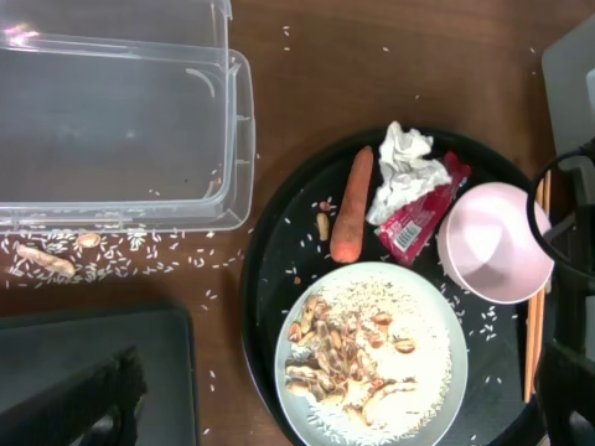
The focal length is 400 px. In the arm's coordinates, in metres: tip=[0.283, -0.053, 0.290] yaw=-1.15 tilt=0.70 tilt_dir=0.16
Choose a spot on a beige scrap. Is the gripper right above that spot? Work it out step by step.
Beige scrap: at (55, 265)
Spot straight below the gripper: (276, 326)
Offset right in the image ≈ -0.194 m
Offset up in the image ≈ 0.051 m
Image right, in the arm's axes = (cos(yaw), sin(yaw)) = (cos(-1.15), sin(-1.15)) = (0.408, -0.913)
Image up, in the arm's axes = (-sin(yaw), cos(yaw)) = (0.913, 0.408)
Move = offset right × image right + offset up × image up = -0.194 × (0.408, -0.913) + 0.051 × (0.913, 0.408) = (-0.033, 0.198) m
New position = tip + move = (0.283, -0.053) + (-0.033, 0.198) = (0.250, 0.145) m
Distance to move = √((-0.033)² + 0.198²) = 0.201 m
Lined up (within 0.02 m)? 0.201 ≥ 0.02, so no
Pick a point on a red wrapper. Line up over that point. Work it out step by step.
Red wrapper: at (408, 228)
Spot straight below the gripper: (276, 326)
Offset right in the image ≈ 0.132 m
Offset up in the image ≈ 0.099 m
Image right, in the arm's axes = (cos(yaw), sin(yaw)) = (cos(-1.15), sin(-1.15)) = (0.408, -0.913)
Image up, in the arm's axes = (-sin(yaw), cos(yaw)) = (0.913, 0.408)
Move = offset right × image right + offset up × image up = 0.132 × (0.408, -0.913) + 0.099 × (0.913, 0.408) = (0.144, -0.080) m
New position = tip + move = (0.283, -0.053) + (0.144, -0.080) = (0.427, -0.133) m
Distance to move = √(0.144² + (-0.080)²) = 0.165 m
Lined up before moving (within 0.02 m)? 0.165 ≥ 0.02, so no
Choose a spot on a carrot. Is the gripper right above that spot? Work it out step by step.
Carrot: at (347, 229)
Spot straight below the gripper: (276, 326)
Offset right in the image ≈ 0.063 m
Offset up in the image ≈ 0.090 m
Image right, in the arm's axes = (cos(yaw), sin(yaw)) = (cos(-1.15), sin(-1.15)) = (0.408, -0.913)
Image up, in the arm's axes = (-sin(yaw), cos(yaw)) = (0.913, 0.408)
Move = offset right × image right + offset up × image up = 0.063 × (0.408, -0.913) + 0.090 × (0.913, 0.408) = (0.108, -0.021) m
New position = tip + move = (0.283, -0.053) + (0.108, -0.021) = (0.391, -0.074) m
Distance to move = √(0.108² + (-0.021)²) = 0.110 m
Lined up (within 0.02 m)? 0.110 ≥ 0.02, so no
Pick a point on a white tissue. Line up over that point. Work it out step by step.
White tissue: at (413, 174)
Spot straight below the gripper: (276, 326)
Offset right in the image ≈ 0.133 m
Offset up in the image ≈ 0.153 m
Image right, in the arm's axes = (cos(yaw), sin(yaw)) = (cos(-1.15), sin(-1.15)) = (0.408, -0.913)
Image up, in the arm's axes = (-sin(yaw), cos(yaw)) = (0.913, 0.408)
Move = offset right × image right + offset up × image up = 0.133 × (0.408, -0.913) + 0.153 × (0.913, 0.408) = (0.194, -0.059) m
New position = tip + move = (0.283, -0.053) + (0.194, -0.059) = (0.477, -0.112) m
Distance to move = √(0.194² + (-0.059)²) = 0.203 m
Lined up before moving (within 0.02 m)? 0.203 ≥ 0.02, so no
